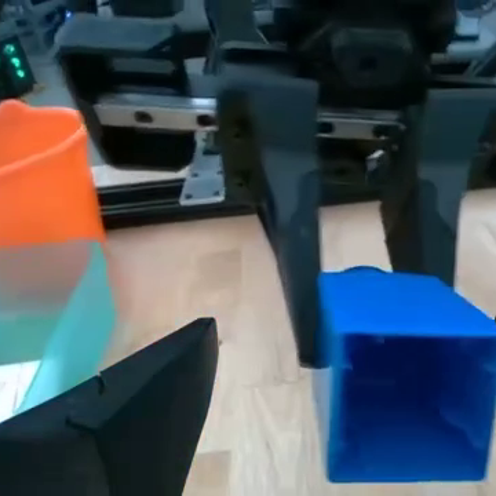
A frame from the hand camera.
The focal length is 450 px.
* **the orange bucket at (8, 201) axial distance ahead of gripper:** 0.228 m
* **the orange bucket offset left or right of the fingertips:** 0.238 m left
